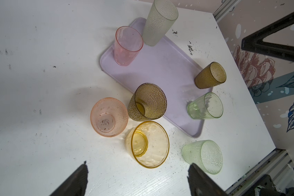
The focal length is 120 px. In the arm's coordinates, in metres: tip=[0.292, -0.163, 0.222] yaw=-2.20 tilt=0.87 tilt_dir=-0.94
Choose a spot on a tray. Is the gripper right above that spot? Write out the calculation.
Tray: at (161, 72)
Going straight down, the gripper lands at: (105, 155)
Gap right in the picture ≈ 0.167 m
Gap up in the picture ≈ 0.245 m
Picture right, in the arm's axes = (cos(yaw), sin(yaw)) = (cos(-2.20), sin(-2.20)) = (-0.589, -0.808)
Picture up, in the arm's axes = (-sin(yaw), cos(yaw)) = (0.808, -0.589)
Move = gap right * picture right + gap up * picture up = 0.167 * (-0.589, -0.808) + 0.245 * (0.808, -0.589) = (0.100, -0.279) m
Goal = tip + move = (0.292, -0.163) + (0.100, -0.279) = (0.392, -0.442) m
Length of the move = sqrt(0.100^2 + (-0.279)^2) = 0.296 m
Lined up (within 0.02 m)? 0.296 >= 0.02, so no
